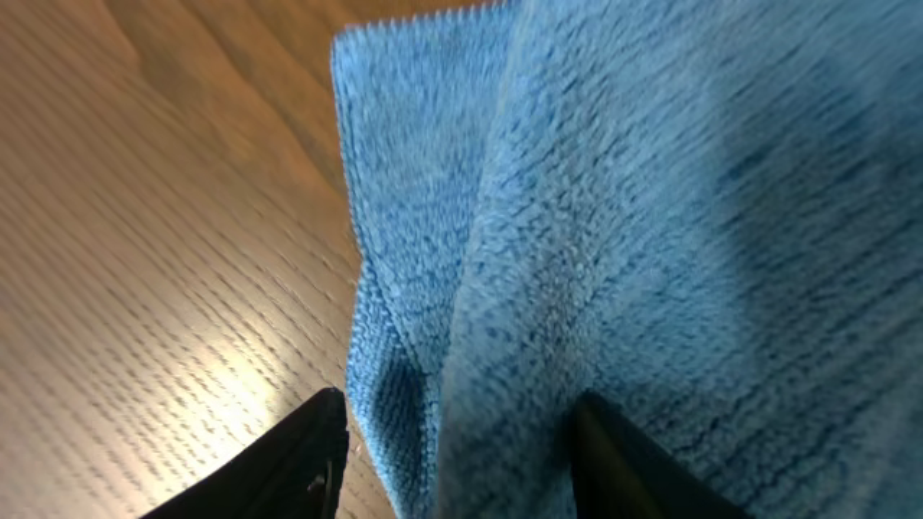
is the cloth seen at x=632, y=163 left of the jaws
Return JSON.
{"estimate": false}

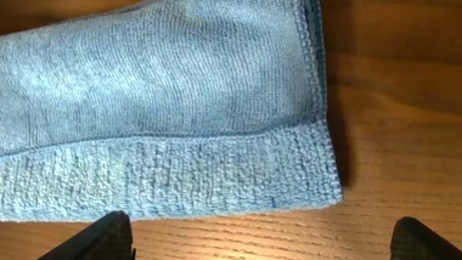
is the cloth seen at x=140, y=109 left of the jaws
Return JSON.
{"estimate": true}

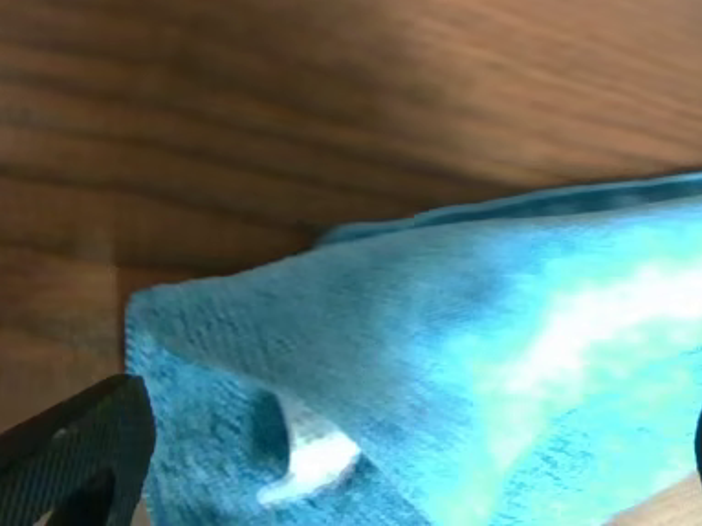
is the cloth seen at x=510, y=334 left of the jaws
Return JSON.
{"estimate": false}

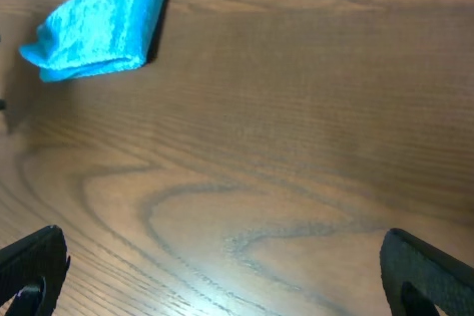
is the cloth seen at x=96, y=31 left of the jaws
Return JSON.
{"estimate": true}

